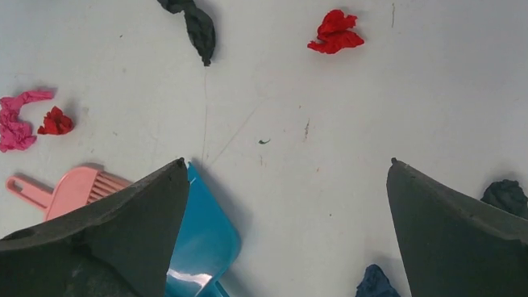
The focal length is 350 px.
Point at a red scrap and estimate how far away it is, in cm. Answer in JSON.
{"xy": [336, 38], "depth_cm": 33.9}
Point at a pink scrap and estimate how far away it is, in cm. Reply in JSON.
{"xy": [15, 131], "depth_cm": 44.4}
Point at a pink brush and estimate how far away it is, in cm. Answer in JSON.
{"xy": [87, 184], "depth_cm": 40.5}
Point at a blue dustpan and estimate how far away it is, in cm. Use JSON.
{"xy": [208, 240], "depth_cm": 35.5}
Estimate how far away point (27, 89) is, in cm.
45.9
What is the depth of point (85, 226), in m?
0.078
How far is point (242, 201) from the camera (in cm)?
35.4
